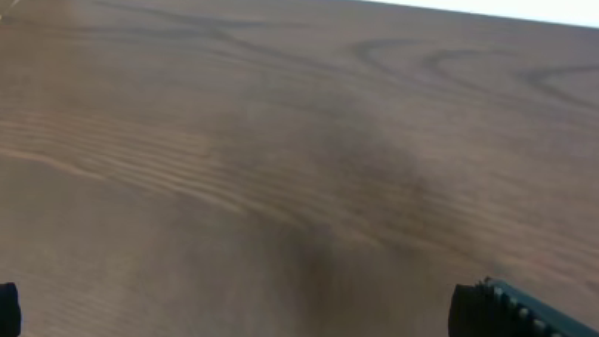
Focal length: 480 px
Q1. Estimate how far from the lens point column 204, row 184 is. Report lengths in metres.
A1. It's 0.498 metres away.

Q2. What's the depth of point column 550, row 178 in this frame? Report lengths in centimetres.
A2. 50.5 centimetres, roughly.

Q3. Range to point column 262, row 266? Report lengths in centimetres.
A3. Its depth is about 45.1 centimetres.

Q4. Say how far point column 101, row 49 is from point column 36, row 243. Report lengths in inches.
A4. roughly 11.0 inches

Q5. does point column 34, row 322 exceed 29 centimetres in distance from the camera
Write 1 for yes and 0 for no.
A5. 1

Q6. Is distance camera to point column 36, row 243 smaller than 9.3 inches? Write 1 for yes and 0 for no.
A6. 0

